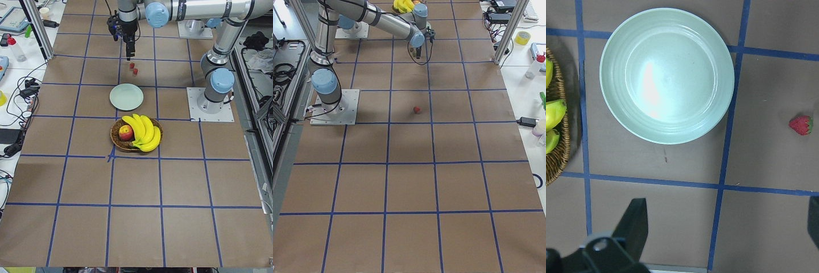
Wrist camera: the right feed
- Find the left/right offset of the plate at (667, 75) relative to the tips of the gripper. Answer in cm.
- Left: 8.0cm.
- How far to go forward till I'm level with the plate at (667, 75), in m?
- 0.276m.
